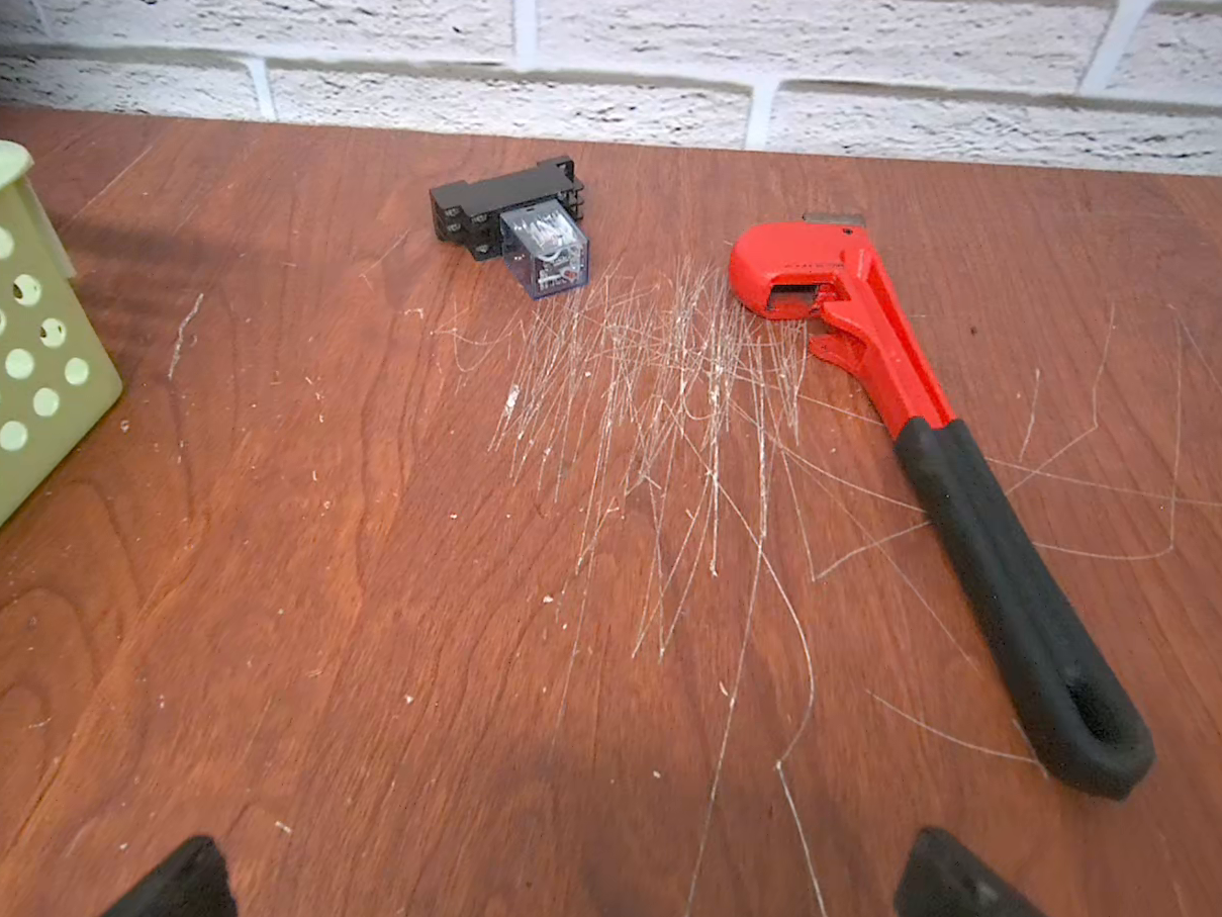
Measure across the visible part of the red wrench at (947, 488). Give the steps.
Physical span ~ 21.5 cm
Edge pixels: (775, 224), (1138, 781)
Apparent span = sqrt((1138 - 775)**2 + (781 - 224)**2) = 665 px
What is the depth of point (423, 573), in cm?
21.0
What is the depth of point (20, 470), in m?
0.221
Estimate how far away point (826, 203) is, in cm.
34.1
